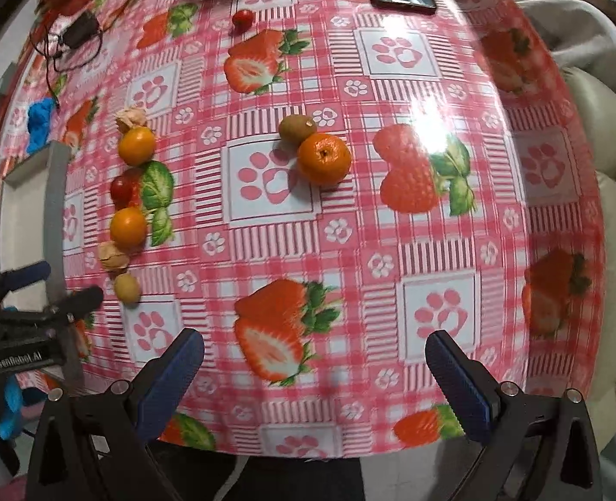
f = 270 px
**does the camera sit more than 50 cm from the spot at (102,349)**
no

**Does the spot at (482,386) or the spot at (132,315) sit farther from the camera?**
spot at (132,315)

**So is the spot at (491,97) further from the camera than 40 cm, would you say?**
no

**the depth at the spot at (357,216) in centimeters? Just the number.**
19.4

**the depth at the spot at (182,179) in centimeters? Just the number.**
20.3

